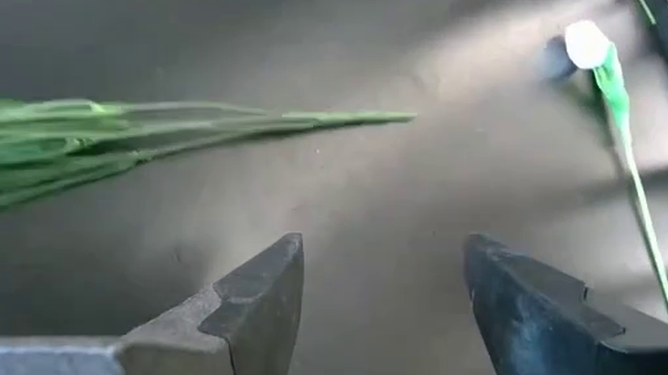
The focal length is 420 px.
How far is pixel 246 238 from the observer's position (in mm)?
215

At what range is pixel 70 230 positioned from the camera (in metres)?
0.178

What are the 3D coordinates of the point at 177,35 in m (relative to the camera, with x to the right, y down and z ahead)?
(-0.079, -0.077, 0.213)

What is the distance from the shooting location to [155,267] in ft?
0.629

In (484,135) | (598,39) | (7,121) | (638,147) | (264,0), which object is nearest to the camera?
(7,121)

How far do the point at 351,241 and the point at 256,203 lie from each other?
6.1 centimetres

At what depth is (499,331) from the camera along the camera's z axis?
3.40 inches

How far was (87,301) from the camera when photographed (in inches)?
6.98

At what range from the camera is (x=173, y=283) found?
0.195 metres

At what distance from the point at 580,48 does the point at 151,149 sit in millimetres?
402

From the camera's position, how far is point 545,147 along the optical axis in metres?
0.363

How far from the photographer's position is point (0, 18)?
17.7 cm

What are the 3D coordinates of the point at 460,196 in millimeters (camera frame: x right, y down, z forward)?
(90, 6, 297)

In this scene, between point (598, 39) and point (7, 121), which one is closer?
point (7, 121)

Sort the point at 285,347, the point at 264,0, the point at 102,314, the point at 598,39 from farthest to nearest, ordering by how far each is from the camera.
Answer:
the point at 598,39 → the point at 264,0 → the point at 102,314 → the point at 285,347

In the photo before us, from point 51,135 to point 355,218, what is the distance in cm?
15.4

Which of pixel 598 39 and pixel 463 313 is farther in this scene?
pixel 598 39

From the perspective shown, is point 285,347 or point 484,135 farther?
point 484,135

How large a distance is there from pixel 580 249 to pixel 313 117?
0.276 meters

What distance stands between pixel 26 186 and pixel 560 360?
19.2 cm

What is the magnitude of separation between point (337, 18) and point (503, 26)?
0.583 ft

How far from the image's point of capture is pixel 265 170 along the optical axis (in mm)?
226

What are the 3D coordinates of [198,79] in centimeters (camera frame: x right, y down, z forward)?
(-6.9, -5.5, 21.5)
